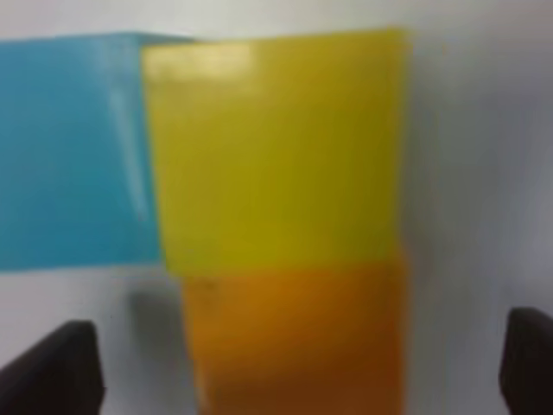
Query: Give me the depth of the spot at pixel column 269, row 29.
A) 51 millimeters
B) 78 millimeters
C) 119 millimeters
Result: C)
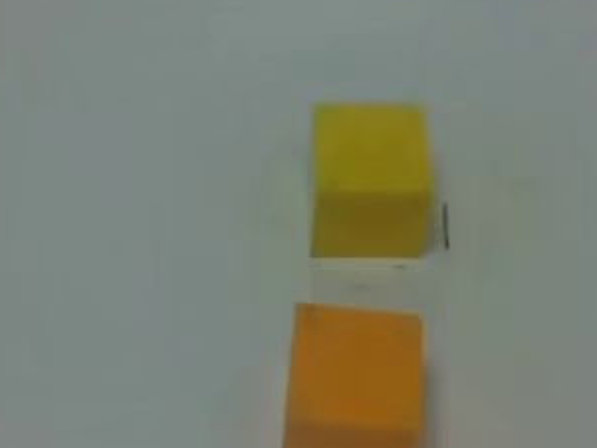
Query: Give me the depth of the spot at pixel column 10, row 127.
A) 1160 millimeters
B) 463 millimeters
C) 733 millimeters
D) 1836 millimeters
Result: B)
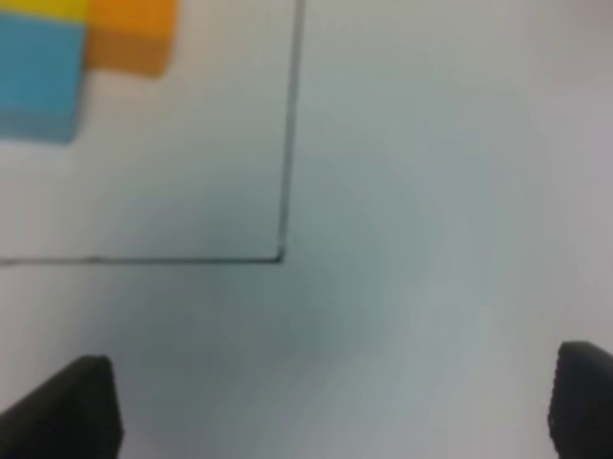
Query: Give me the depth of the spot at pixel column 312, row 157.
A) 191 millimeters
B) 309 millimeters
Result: B)
